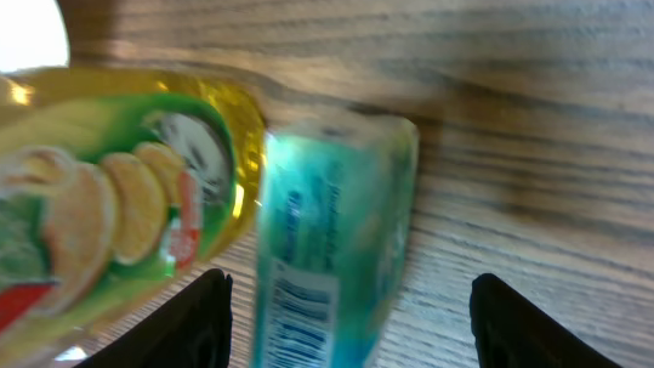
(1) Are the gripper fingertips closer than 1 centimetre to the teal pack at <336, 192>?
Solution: No.
